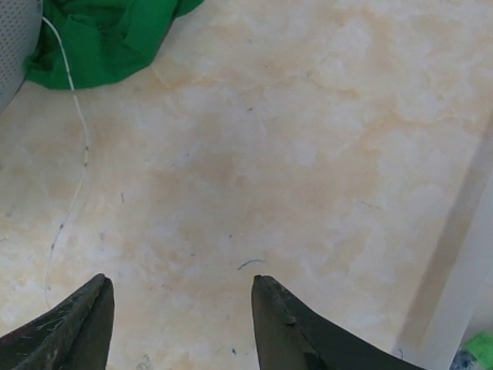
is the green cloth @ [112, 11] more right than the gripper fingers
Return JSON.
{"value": false}

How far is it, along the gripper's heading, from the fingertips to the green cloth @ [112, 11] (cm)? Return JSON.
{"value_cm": 25.5}

